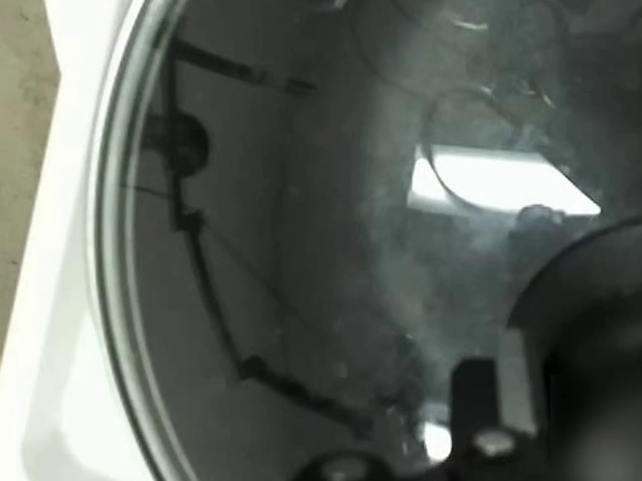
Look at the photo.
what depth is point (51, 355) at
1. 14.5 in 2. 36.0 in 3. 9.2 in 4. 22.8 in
1
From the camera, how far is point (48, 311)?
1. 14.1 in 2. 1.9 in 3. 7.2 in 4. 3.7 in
1
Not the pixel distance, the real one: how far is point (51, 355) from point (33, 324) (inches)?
0.6 in.
